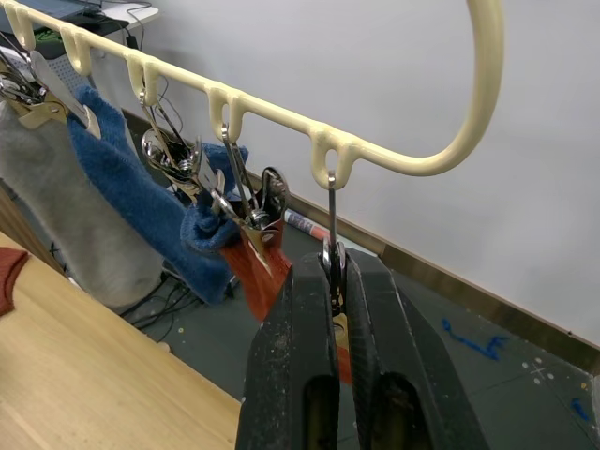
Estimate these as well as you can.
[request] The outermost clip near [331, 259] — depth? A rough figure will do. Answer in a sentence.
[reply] It's 10cm away.
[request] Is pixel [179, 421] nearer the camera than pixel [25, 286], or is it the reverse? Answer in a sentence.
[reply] Pixel [179, 421] is nearer the lens.
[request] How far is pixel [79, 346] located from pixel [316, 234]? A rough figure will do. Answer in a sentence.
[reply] My estimate is 102cm.
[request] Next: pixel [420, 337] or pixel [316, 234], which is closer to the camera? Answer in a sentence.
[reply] Pixel [420, 337] is closest.
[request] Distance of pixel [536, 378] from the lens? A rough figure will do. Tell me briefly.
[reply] Estimated at 106cm.
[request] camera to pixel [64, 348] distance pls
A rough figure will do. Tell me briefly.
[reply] Roughly 32cm.
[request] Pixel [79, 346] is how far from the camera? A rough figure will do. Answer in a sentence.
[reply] Its depth is about 32cm.
